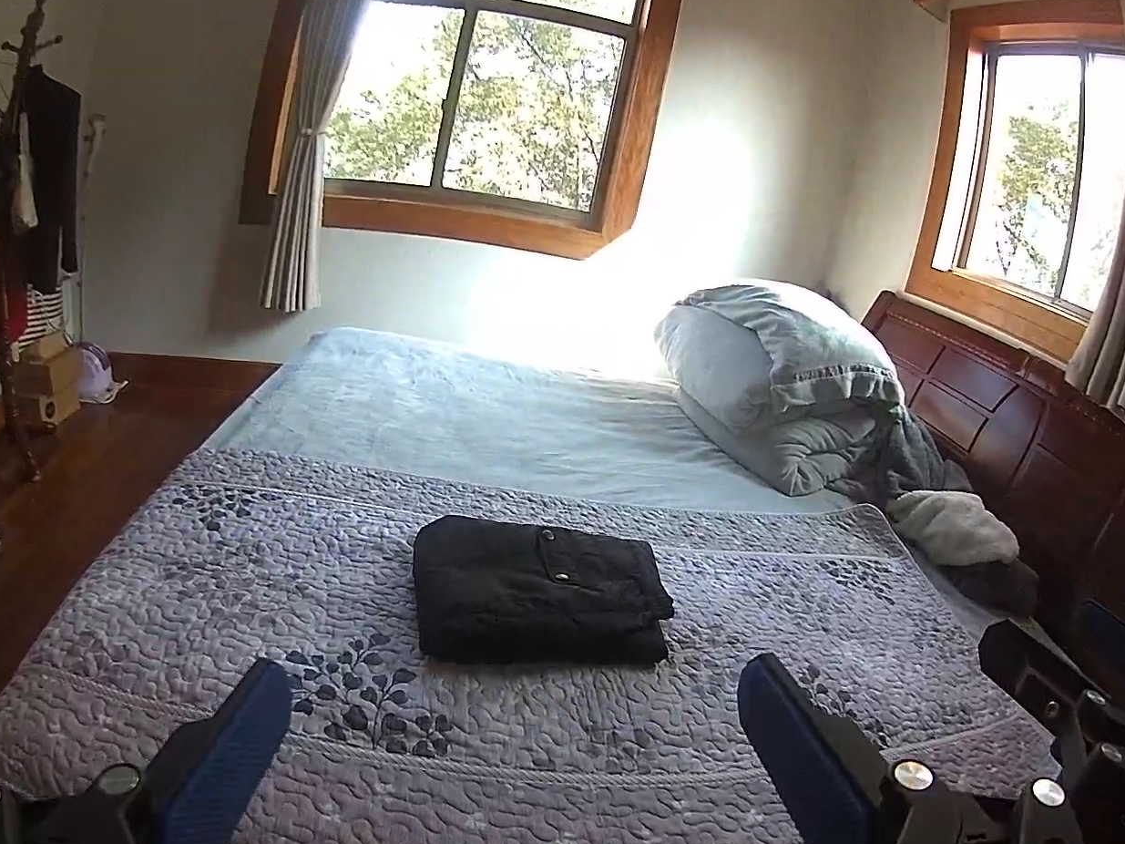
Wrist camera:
From one end to the other, the black pants are roughly 33.5 centimetres.
Of the black pants and the purple quilt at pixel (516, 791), the one farther from the camera is the black pants.
